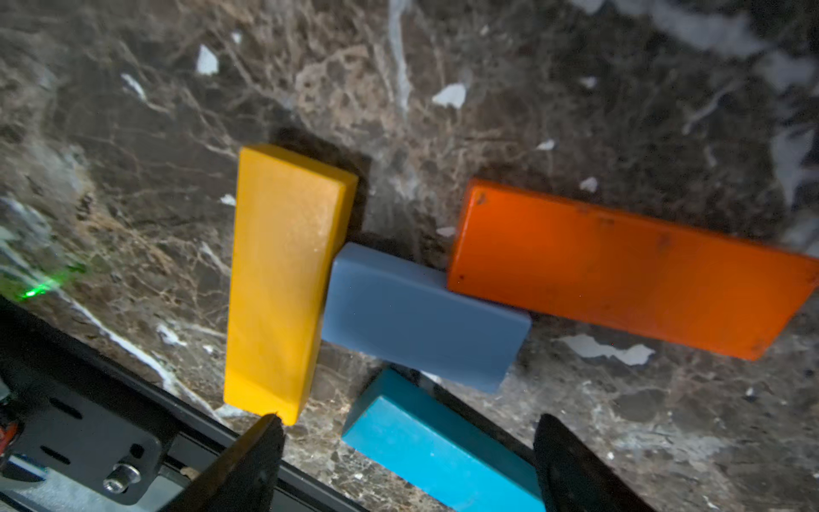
> How far would the fingers have to move in a straight line to touch the yellow block at (294, 196)?
0.076m.
> How far away from the viewer does the light blue block at (393, 313) sit?
0.087m.
> For the light blue block at (393, 313), what's the left/right correction for the gripper?
Left by 0.004m.
